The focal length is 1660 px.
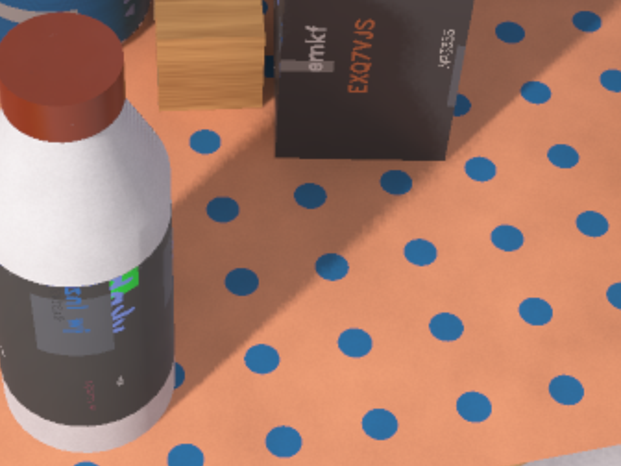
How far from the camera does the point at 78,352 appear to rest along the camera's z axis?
1.449 feet

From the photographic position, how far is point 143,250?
42.0 centimetres

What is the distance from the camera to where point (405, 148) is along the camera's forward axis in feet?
1.810

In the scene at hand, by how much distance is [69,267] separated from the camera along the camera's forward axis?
41.1cm

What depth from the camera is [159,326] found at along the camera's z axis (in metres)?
0.456

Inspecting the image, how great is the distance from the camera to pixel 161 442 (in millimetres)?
488
